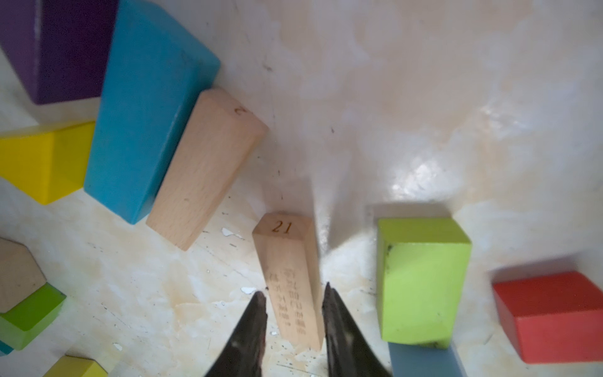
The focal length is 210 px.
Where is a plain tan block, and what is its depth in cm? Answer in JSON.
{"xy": [225, 131], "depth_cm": 7.9}
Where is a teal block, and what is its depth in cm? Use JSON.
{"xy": [162, 67], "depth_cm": 7.3}
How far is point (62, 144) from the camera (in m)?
0.08
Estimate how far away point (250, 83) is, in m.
0.08
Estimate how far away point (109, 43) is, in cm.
7.9
